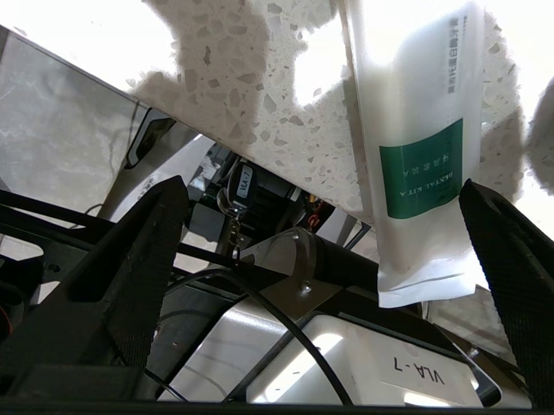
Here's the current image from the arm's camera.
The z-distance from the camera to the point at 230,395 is 32.0 centimeters.
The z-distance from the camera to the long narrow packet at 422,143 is 10.9 centimeters.
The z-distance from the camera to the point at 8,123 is 94.9 centimeters.
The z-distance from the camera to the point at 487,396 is 36.9 centimeters.
